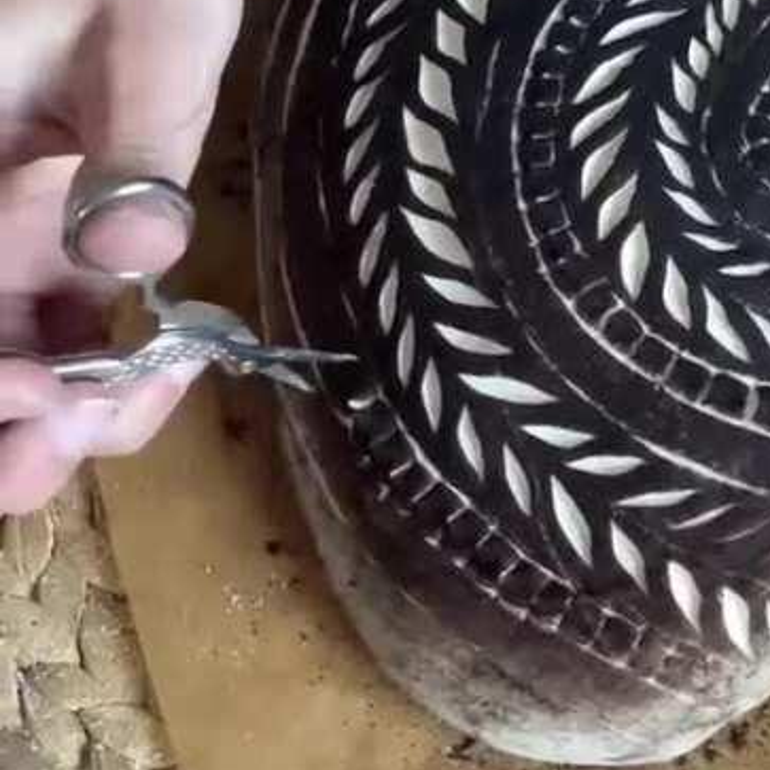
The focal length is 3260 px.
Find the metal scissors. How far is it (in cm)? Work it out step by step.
Position in the image: (175, 317)
Endpoints: (64, 219), (310, 389)
Span in pixels = sqrt((310 - 64)**2 + (389 - 219)**2) = 299 px
Real span ~ 7.3 cm
Depth = focal length * real span / span in pixels = 3260 * 7.3 / 299 = 79.6 cm
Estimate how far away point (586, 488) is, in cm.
80.7
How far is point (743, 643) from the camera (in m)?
0.811
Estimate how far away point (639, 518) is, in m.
0.805
